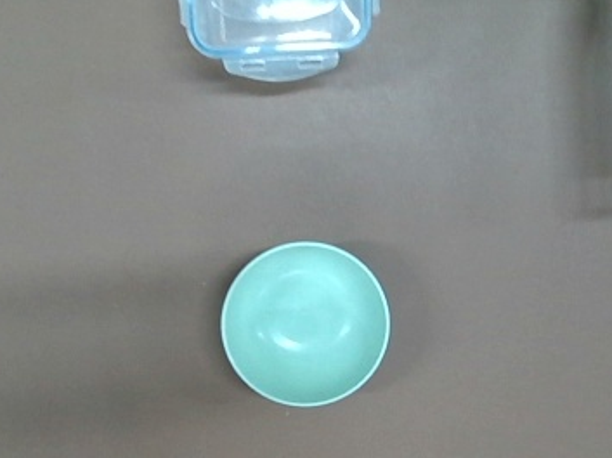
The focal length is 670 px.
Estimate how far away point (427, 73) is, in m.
0.537
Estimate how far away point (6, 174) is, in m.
0.555
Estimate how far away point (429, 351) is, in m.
0.591
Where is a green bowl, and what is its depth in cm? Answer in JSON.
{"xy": [307, 311], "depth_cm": 57.9}
